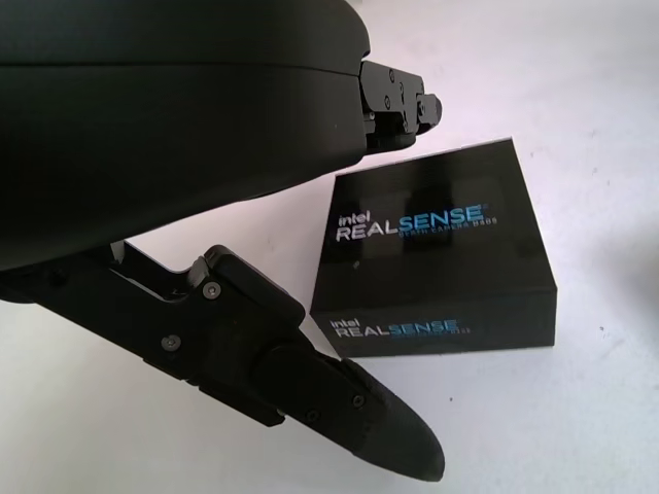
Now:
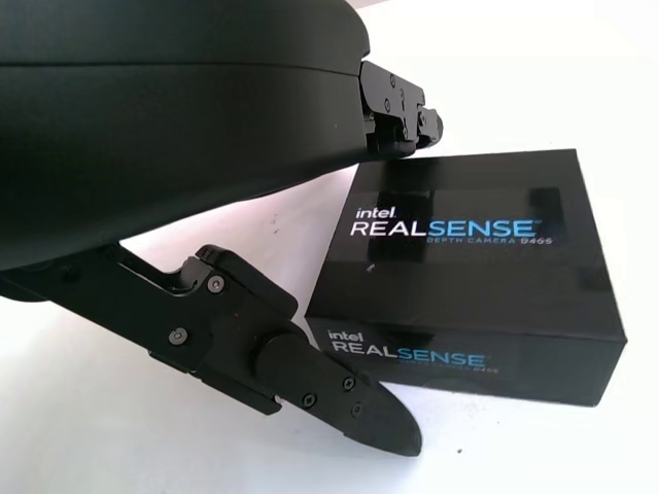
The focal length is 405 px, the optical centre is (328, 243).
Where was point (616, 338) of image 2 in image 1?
[549, 288]
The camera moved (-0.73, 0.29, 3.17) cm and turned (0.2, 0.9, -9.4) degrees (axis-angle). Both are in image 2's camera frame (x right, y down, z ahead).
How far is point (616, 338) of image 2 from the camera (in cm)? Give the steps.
Same point in image 1: (549, 288)
Lens distortion: small
Without the rotation = (549, 288) rotated by (-0.2, -0.9, 9.4) degrees = (531, 324)
Parallax in x = 531 - 616 = -85 px
Pixels from centre = 531 - 328 = 203 px
Depth = (focal length · move right - pixels from centre · move ahead) / parallax = (405 · (-0.73) - 203 · 3.17) / (-85) = (-295.65 - 643.51) / (-85) = -939.16 / (-85) = 11.0 cm
